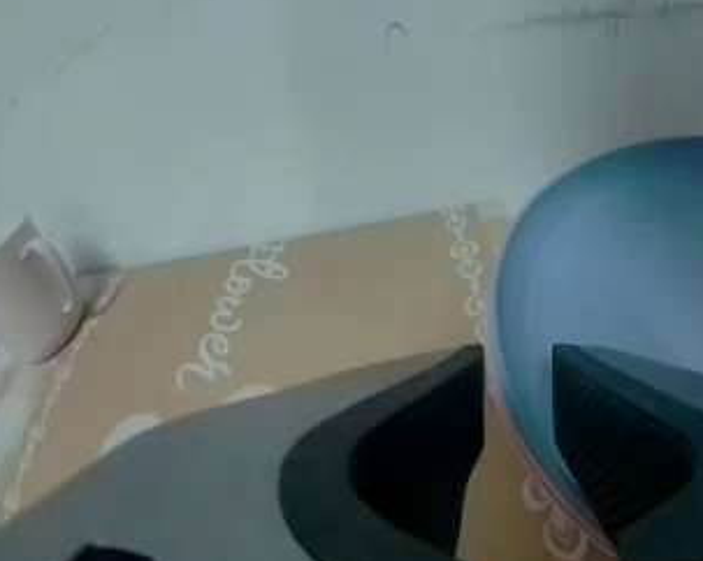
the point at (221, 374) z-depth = 22.3cm.
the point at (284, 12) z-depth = 19.3cm.
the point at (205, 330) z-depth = 25.5cm.
